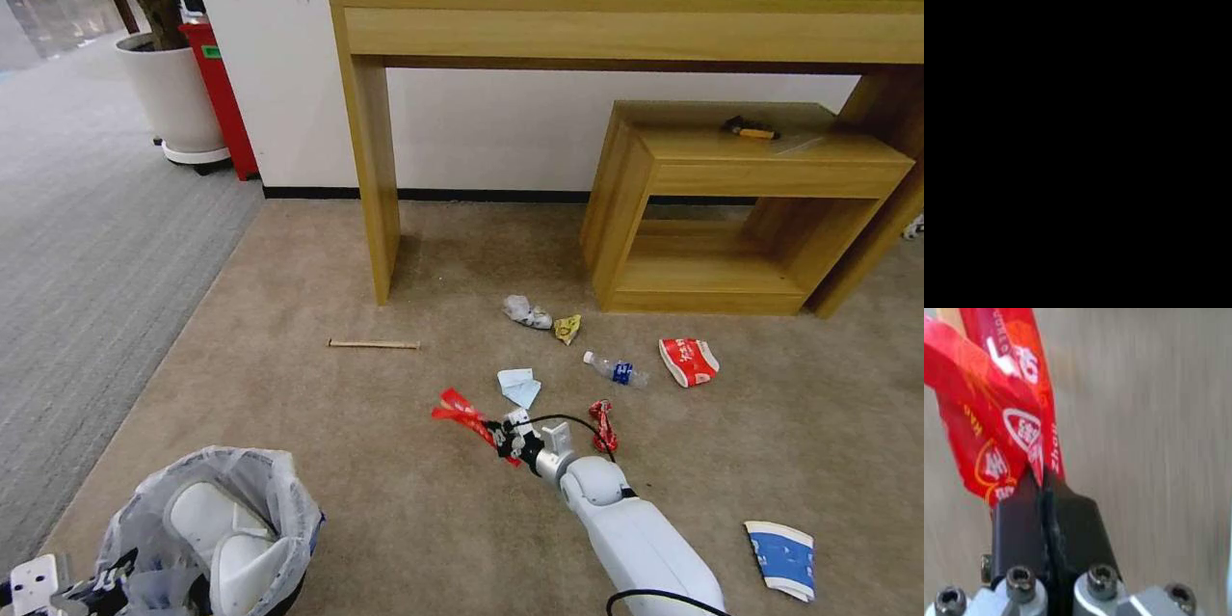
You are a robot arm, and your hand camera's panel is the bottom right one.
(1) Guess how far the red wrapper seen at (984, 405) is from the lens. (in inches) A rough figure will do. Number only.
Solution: 5
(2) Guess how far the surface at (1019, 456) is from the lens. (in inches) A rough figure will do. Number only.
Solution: 5
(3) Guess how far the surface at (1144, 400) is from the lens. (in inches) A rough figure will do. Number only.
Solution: 16
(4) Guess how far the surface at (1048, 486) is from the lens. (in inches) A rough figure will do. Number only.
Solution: 5
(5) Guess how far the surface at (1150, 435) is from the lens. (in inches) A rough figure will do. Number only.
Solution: 15
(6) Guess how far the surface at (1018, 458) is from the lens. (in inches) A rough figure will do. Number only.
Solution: 5
